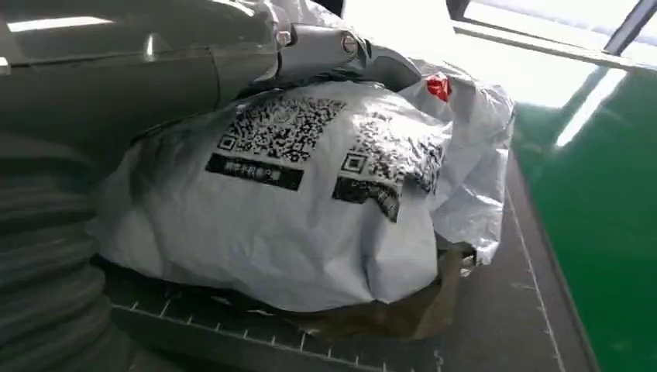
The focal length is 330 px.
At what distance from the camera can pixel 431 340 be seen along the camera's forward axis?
4.14 inches

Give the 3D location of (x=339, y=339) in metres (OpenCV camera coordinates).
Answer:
(0.002, 0.047, 0.102)

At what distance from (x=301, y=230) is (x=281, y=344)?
0.138ft

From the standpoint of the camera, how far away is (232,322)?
103 millimetres

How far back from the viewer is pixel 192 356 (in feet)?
0.313

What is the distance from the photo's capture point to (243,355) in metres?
0.098

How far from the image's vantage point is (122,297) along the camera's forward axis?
102mm

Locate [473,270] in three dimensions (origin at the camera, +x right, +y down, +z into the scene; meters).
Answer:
(0.052, 0.031, 0.124)

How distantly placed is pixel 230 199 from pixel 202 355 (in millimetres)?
49

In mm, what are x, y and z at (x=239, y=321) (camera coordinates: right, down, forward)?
(-30, 42, 103)

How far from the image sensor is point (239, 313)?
10.4cm

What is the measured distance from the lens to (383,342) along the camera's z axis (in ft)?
0.338

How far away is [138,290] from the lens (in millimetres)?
104

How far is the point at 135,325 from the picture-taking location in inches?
3.86
